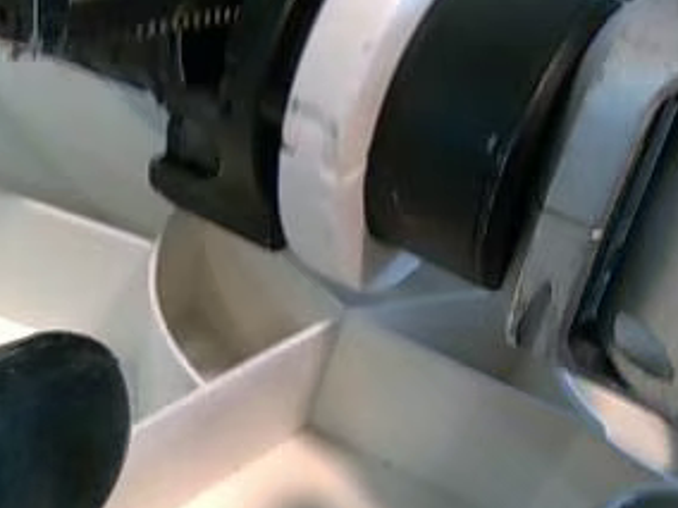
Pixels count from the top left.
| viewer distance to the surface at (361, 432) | 7.8 inches |
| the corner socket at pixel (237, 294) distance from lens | 8.0 inches |
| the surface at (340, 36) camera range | 5.2 inches |
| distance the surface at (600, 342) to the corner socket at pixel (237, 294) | 3.4 inches |
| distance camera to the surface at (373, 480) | 7.7 inches |
